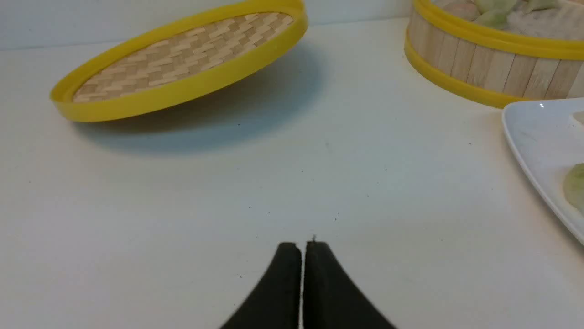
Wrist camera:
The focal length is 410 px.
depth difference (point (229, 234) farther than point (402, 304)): 46 millimeters.
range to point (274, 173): 339 millimeters.
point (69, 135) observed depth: 386 millimeters.
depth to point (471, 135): 369 millimeters.
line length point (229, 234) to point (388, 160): 147 millimeters.
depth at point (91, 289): 262 millimeters.
